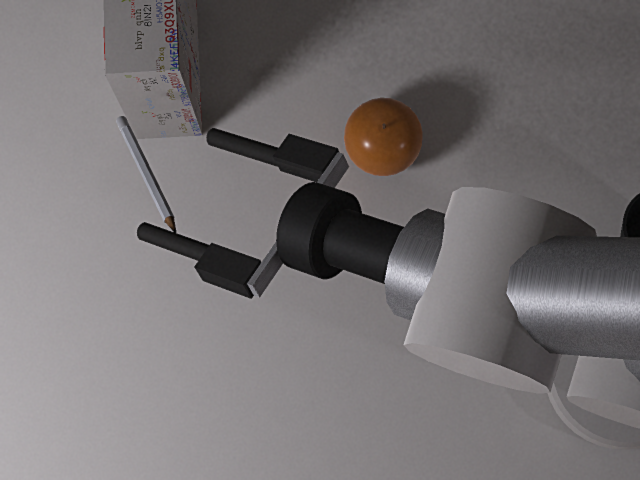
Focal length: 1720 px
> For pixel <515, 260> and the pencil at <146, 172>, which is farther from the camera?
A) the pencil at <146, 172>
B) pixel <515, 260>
A
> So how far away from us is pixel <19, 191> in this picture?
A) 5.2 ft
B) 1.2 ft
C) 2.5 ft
A
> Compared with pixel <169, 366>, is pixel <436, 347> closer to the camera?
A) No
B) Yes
B
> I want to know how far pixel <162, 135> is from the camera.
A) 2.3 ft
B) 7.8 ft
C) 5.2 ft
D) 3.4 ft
C
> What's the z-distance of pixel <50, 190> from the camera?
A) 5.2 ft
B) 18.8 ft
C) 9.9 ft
A
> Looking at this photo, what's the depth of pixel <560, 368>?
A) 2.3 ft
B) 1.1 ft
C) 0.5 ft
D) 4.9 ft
D
